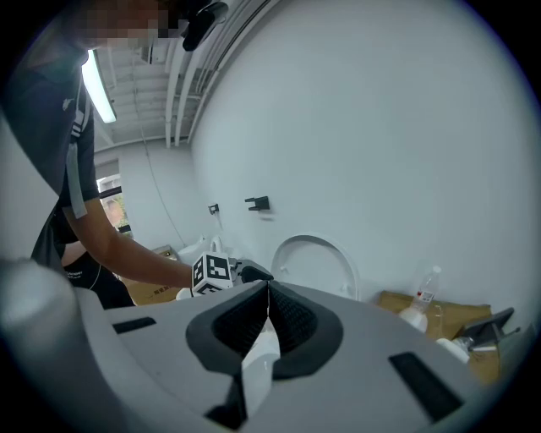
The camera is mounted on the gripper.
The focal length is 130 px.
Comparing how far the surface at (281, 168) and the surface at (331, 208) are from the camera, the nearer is the surface at (331, 208).
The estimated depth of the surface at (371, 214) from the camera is 0.42 metres.
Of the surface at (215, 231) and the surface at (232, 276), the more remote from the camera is the surface at (215, 231).
